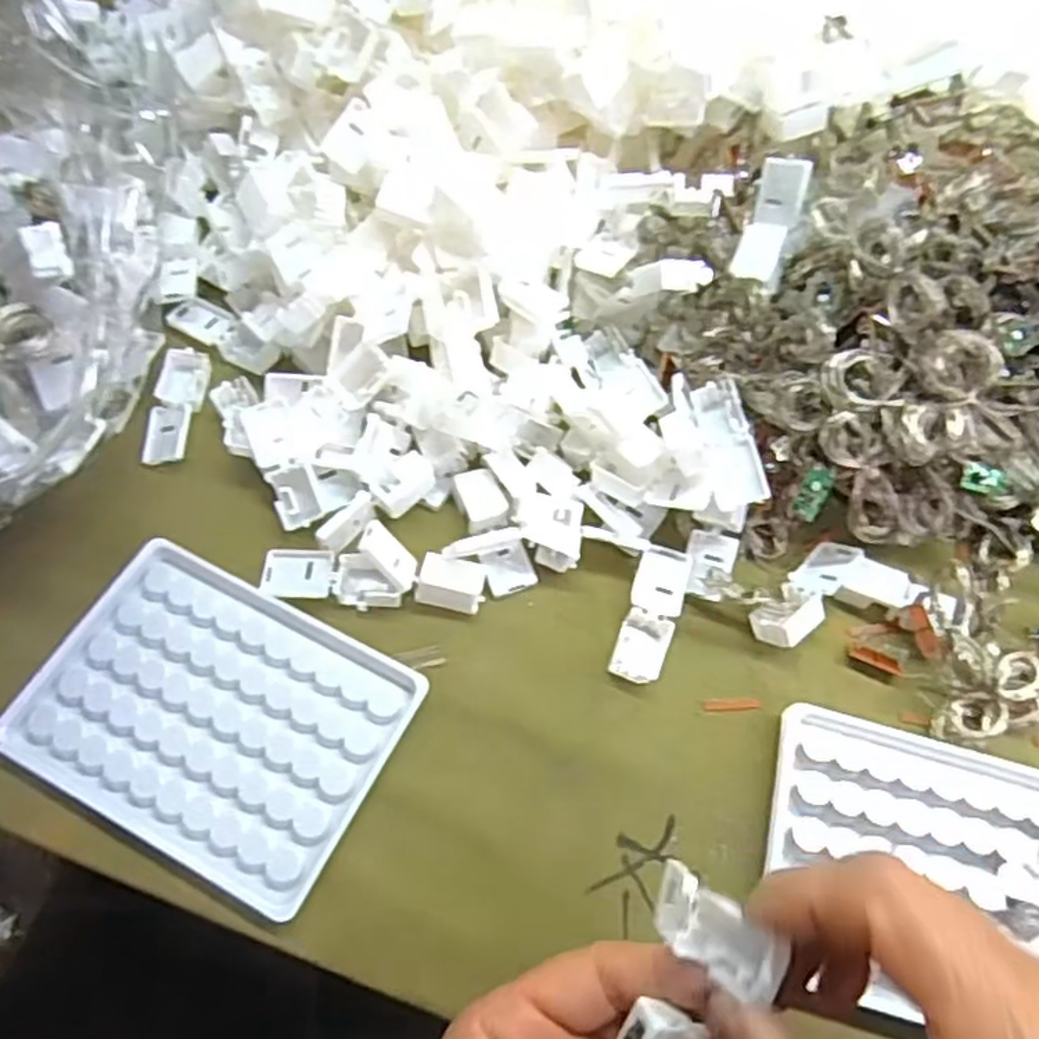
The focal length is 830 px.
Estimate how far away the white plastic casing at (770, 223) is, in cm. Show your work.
Edge pixels: (793, 158), (751, 281)
Actual size ≈ 5.4 cm
Size in pixels = √((793 - 751)² + (281 - 158)²) = 130 px
Distance from the camera = focal length × actual size / size in pixels = 830 × 5.4 / 130 = 34.5 cm
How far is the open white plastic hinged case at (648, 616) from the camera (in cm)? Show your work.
Edge pixels: (670, 550), (631, 683)
Actual size ≈ 5.5 cm
Size in pixels = √((670 - 631)² + (683 - 550)²) = 139 px
Distance from the camera = focal length × actual size / size in pixels = 830 × 5.5 / 139 = 32.8 cm
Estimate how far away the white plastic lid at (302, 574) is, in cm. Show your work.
Edge pixels: (261, 574), (335, 574)
Actual size ≈ 2.9 cm
Size in pixels = 335 - 261 = 74 px
Distance from the camera = focal length × actual size / size in pixels = 830 × 2.9 / 74 = 32.5 cm
